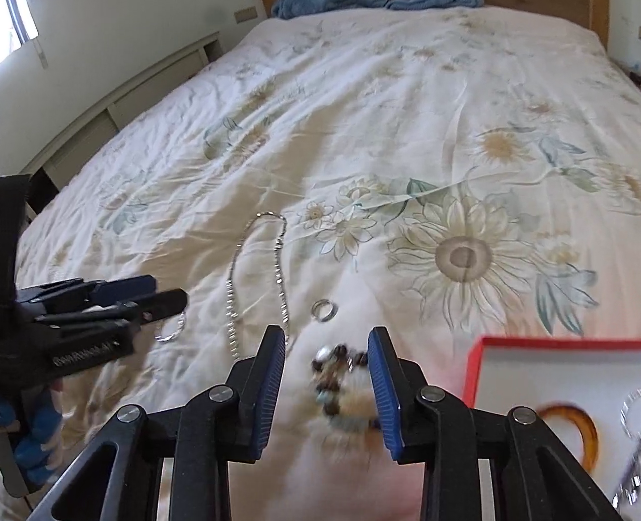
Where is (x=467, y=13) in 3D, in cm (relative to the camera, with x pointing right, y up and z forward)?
(50.9, 86.1, 73.8)

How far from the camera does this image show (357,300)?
24.3 cm

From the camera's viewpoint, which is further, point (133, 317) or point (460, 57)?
point (460, 57)

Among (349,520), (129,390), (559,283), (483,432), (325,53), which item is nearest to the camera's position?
(483,432)

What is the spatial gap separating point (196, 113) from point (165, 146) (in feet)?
0.471

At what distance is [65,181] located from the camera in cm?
107.8

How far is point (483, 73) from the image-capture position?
0.494 metres

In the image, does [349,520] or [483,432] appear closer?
[483,432]

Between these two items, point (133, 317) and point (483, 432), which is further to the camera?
point (133, 317)

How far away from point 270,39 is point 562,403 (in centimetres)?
139.6

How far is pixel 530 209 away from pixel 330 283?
0.212 m

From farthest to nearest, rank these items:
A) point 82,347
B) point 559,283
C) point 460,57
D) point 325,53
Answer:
point 325,53
point 460,57
point 559,283
point 82,347

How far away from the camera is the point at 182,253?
31.4 centimetres

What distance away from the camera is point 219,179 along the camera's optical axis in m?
0.412

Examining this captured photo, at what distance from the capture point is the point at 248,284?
28.6cm

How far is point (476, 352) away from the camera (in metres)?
0.162

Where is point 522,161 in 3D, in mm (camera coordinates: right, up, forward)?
(242, 117, 302)

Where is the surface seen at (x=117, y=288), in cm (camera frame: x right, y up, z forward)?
(-15.8, -2.2, 20.4)

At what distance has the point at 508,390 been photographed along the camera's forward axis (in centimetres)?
17.0

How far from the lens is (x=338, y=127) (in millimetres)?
420

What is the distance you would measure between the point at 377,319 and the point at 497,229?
14.0 cm

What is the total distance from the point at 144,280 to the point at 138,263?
0.115m

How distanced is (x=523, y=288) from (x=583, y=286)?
0.199 ft
